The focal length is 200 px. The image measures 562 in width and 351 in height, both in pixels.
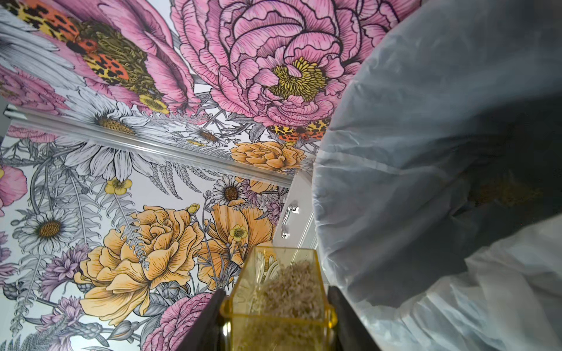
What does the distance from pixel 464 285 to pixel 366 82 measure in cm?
18.5

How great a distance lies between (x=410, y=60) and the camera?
7.30 inches

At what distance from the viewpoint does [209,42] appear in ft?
0.91

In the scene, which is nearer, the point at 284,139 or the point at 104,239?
the point at 284,139

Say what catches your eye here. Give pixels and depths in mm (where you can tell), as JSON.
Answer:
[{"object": "yellow tray", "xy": [243, 283]}, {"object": "shavings", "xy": [289, 279]}, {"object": "liner", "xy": [410, 137], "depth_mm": 243}]

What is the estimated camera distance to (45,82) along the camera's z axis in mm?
425

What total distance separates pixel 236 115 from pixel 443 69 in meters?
0.36

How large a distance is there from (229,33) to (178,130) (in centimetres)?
36.3

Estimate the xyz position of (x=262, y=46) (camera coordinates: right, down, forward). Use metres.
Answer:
(-0.018, -0.176, 0.271)

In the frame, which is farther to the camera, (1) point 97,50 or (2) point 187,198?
(2) point 187,198

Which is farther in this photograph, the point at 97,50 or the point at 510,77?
the point at 97,50

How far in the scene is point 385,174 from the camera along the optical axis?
25.7 centimetres

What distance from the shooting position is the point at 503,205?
26.5cm

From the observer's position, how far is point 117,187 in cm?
60.7

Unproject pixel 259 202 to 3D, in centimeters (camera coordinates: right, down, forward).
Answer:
(-6.4, 7.0, 76.6)

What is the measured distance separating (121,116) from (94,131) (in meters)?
0.15

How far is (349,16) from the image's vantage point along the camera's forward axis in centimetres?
21.8

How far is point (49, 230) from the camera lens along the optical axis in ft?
1.76
